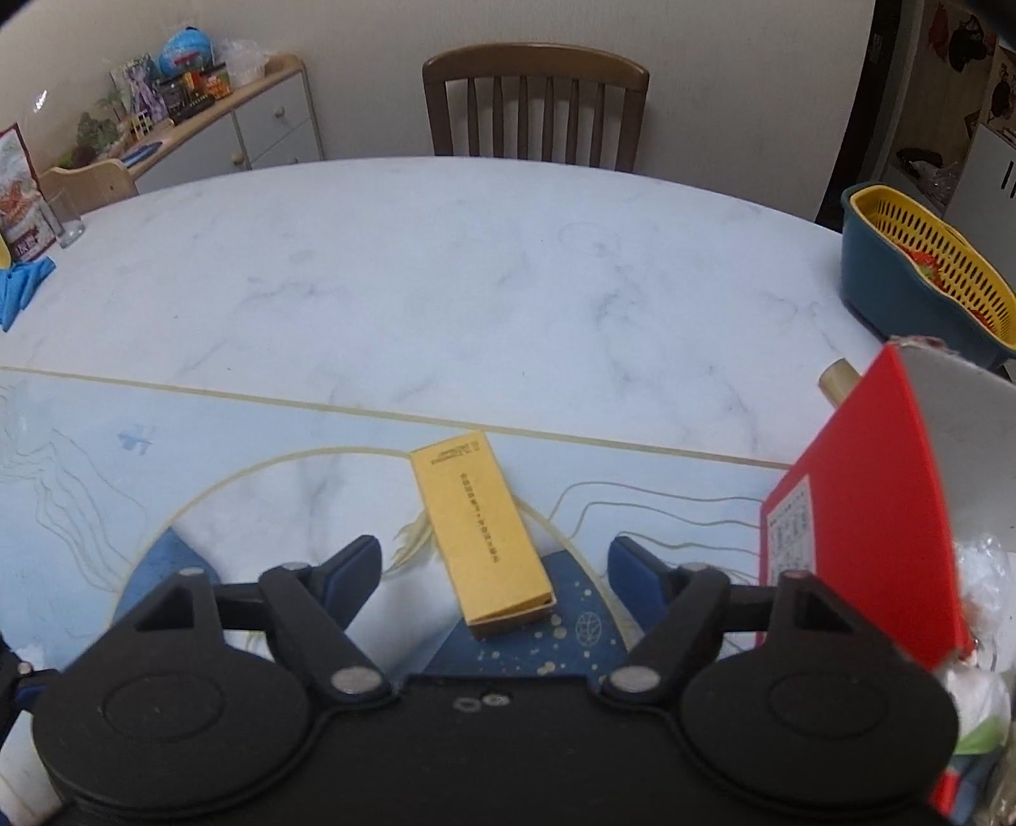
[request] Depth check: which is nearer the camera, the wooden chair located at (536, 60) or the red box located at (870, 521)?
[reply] The red box
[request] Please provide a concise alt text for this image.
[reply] A black two-fingered gripper faces a narrow yellow box lying on a marble-patterned table in an indoor room.
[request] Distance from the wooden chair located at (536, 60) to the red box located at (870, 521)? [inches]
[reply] About 38.9 inches
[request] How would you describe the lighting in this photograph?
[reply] The scene is lit by soft, fairly even indoor light without harsh shadows on the table.
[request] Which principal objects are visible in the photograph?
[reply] The view includes a marble-patterned table, a yellow box, a red box, a blue-green container with a yellow perforated basket, a wooden chair, a cabinet with assorted items on top, and a black gripper.
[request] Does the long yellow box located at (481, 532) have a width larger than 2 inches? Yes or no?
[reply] No
